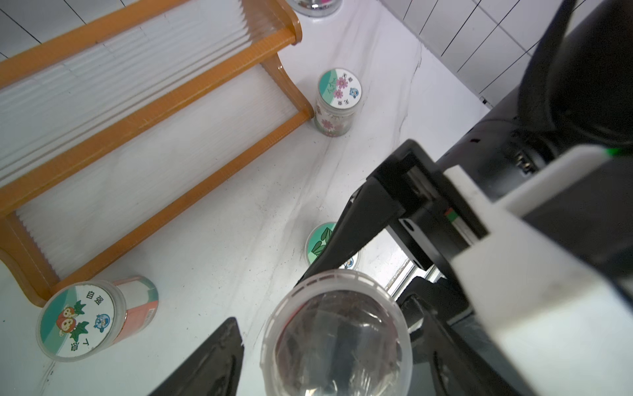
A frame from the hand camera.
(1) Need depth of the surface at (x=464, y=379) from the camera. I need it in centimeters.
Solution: 6.4 centimeters
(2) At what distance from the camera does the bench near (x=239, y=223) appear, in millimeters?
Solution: 391 millimeters
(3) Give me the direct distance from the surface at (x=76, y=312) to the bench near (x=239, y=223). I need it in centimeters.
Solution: 20.8 centimeters
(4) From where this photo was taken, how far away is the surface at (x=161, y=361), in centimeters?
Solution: 33.4 centimeters
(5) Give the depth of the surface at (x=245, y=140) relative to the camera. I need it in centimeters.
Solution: 42.2 centimeters
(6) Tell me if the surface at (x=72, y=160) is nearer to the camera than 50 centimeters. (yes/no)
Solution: Yes
